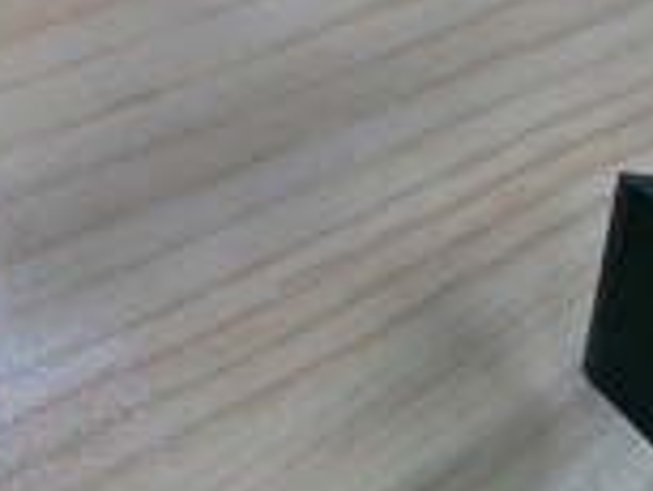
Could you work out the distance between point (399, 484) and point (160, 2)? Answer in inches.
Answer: I get 3.8 inches.
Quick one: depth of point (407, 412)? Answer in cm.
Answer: That's 15.0 centimeters.
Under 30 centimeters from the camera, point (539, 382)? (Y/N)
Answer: Y
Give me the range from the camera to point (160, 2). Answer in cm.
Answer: I'd say 17.4 centimeters.
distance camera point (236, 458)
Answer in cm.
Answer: Somewhere near 13.9 centimeters.
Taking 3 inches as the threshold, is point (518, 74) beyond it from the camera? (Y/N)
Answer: Y
